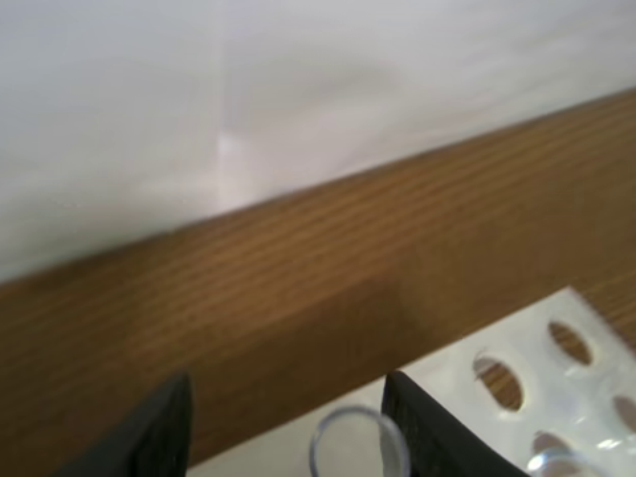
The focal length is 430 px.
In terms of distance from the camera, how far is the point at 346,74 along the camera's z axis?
0.782 ft

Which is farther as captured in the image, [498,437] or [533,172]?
[533,172]

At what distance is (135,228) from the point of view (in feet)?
0.779

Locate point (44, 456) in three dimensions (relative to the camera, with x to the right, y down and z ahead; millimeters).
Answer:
(-116, 93, 172)

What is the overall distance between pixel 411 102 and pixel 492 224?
3.80 inches

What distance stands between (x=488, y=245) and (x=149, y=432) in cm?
25.4

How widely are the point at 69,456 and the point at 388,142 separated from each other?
10.09 inches

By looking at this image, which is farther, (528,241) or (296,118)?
(528,241)

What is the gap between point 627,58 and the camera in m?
0.388

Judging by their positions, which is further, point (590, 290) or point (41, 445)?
point (590, 290)

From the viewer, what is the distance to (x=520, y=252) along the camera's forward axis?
0.282m

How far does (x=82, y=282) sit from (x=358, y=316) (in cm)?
15.1

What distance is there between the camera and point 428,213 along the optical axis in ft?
0.959

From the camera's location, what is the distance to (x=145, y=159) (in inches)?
8.23

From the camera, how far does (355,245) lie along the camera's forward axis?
10.52 inches

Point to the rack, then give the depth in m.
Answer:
[538, 398], 0.126 m

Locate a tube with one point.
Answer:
(349, 444)

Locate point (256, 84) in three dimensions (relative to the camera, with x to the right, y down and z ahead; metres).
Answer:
(-0.031, -0.077, 0.213)

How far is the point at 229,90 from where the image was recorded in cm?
20.7
